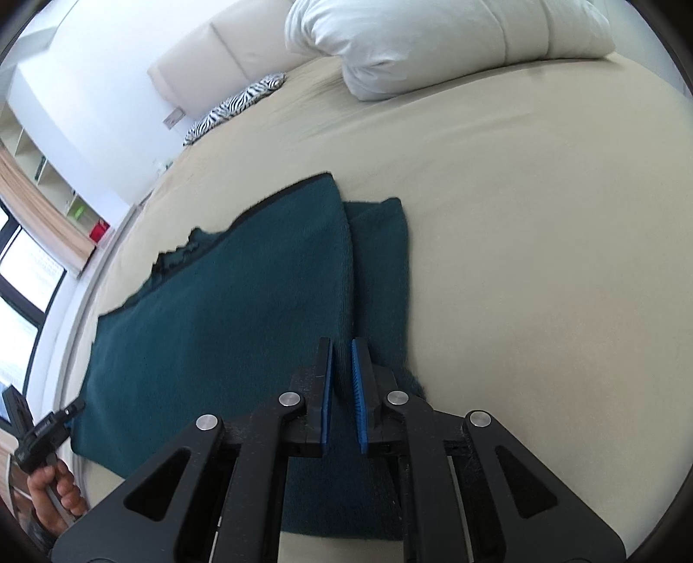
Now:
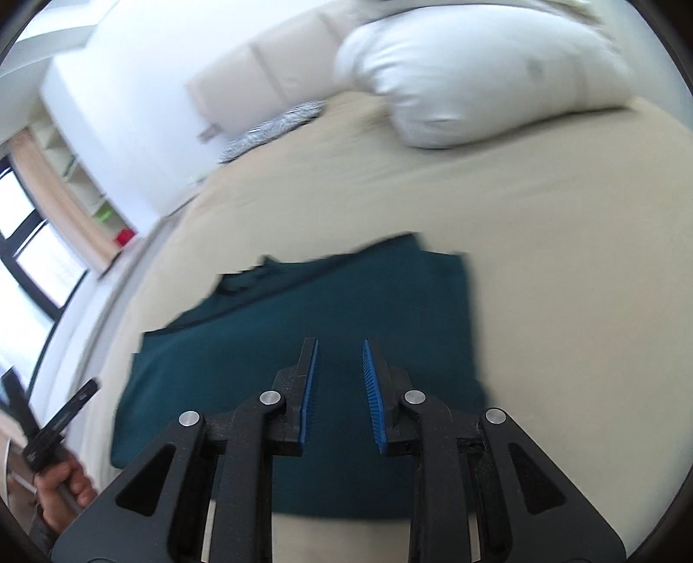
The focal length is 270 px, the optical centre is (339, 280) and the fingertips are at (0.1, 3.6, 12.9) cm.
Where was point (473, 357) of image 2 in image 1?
[405, 326]
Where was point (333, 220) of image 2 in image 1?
[267, 182]
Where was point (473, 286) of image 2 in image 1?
[406, 240]
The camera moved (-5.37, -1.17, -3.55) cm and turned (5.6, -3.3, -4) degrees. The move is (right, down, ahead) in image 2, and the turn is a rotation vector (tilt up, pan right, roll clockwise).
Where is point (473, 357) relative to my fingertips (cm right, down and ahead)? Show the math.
Match in image 1: (405, 326)
Lens distortion: too large to triangulate
Estimated depth ≈ 16.3 cm
Right of the camera ≈ 9.2 cm
Down from the camera ≈ 5.2 cm
From the fingertips = (right, down, depth) − fingertips = (9.2, 5.2, 16.3) − (0.1, 3.6, 12.9) = (9.1, 1.6, 3.4) cm
If I closed now, would that point be between the fingertips? no
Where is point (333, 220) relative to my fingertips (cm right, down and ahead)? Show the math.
Match in image 1: (267, 182)
Lens distortion: too large to triangulate
Estimated depth ≈ 35.5 cm
Right of the camera ≈ -0.8 cm
Down from the camera ≈ -8.1 cm
From the fingertips = (right, down, depth) − fingertips = (-0.8, -8.1, 35.5) − (0.1, 3.6, 12.9) = (-0.9, -11.7, 22.6) cm
If I closed now, would that point be between the fingertips? no
